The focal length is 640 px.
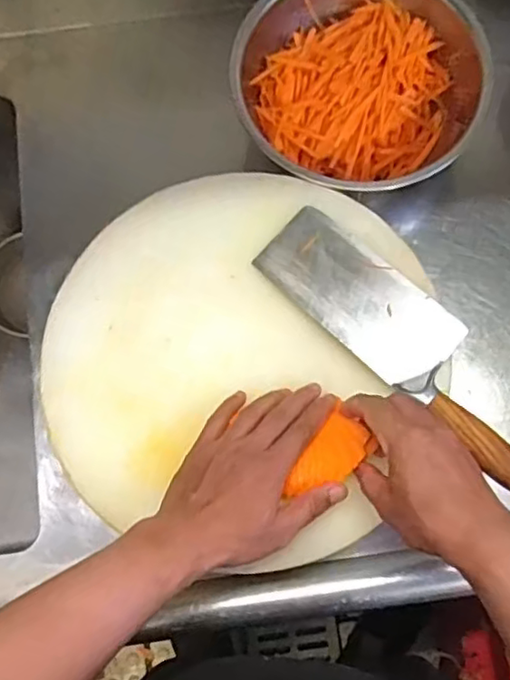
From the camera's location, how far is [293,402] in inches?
21.43

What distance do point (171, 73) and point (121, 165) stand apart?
0.119m

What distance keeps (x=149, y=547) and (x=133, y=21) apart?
573 mm

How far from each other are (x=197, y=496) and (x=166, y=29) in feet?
1.757

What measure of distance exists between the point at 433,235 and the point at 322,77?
194 mm

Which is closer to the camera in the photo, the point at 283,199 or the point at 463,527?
the point at 463,527

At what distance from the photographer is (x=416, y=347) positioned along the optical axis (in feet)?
1.811

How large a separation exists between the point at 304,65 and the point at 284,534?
0.459 m

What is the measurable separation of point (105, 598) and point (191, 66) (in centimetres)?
59.4

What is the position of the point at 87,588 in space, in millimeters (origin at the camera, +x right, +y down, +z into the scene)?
(-110, 164, 423)

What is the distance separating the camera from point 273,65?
0.672 metres

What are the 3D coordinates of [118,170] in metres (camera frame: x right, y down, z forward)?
(-0.157, -0.194, 0.769)

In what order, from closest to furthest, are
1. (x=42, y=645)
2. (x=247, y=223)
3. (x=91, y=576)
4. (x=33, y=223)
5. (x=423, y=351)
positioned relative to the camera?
(x=42, y=645), (x=91, y=576), (x=423, y=351), (x=247, y=223), (x=33, y=223)

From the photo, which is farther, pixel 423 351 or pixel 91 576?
pixel 423 351

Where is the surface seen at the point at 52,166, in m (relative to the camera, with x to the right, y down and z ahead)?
(-0.222, -0.189, 0.736)

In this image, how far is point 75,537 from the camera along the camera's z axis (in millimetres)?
630

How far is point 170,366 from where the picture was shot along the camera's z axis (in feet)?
1.914

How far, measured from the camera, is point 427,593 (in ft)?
1.795

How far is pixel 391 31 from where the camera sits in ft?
2.204

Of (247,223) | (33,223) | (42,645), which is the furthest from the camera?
(33,223)

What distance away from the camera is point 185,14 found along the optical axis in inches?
29.42

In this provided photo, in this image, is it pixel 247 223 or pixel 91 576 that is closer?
pixel 91 576

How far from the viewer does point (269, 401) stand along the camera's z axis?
54.9 cm
